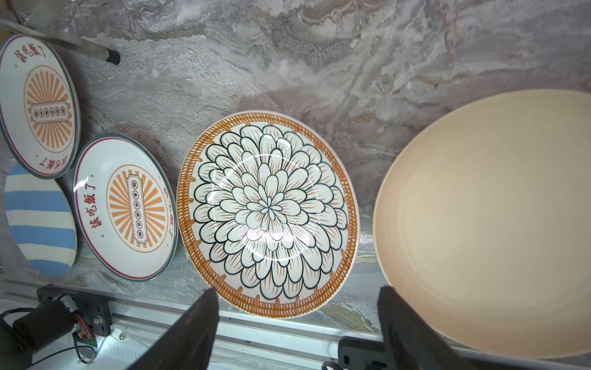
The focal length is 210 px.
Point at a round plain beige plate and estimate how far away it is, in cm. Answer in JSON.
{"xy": [483, 212], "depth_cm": 18.6}
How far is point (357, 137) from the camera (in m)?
0.208
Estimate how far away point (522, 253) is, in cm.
18.2
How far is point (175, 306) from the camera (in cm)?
32.2
